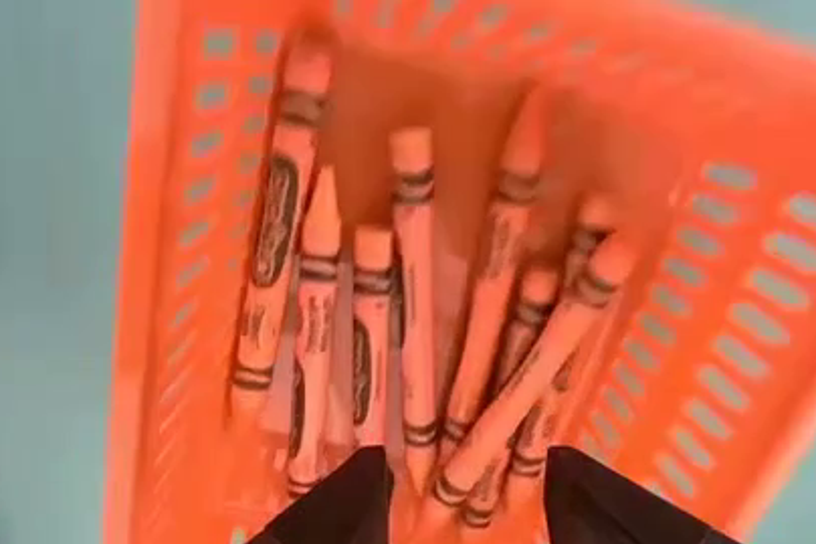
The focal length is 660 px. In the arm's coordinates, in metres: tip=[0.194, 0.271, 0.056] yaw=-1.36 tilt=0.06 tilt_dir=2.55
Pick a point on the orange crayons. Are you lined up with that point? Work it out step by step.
Orange crayons: pixel (419, 320)
Going straight down, the gripper lands at: (460, 365)
Error right in the image: about -0.011 m
Error up in the image: about 0.012 m
Image right, in the arm's axes = (cos(yaw), sin(yaw)) = (cos(-1.36), sin(-1.36)) = (0.209, -0.978)
Image up, in the arm's axes = (-sin(yaw), cos(yaw)) = (0.978, 0.209)
Move = error right * image right + error up * image up = -0.011 * (0.209, -0.978) + 0.012 * (0.978, 0.209) = (0.009, 0.013) m
New position = tip + move = (0.194, 0.271) + (0.009, 0.013) = (0.203, 0.284) m
Distance to move = sqrt(0.009^2 + 0.013^2) = 0.016 m
Lined up (within 0.02 m)? 0.016 < 0.02, so yes
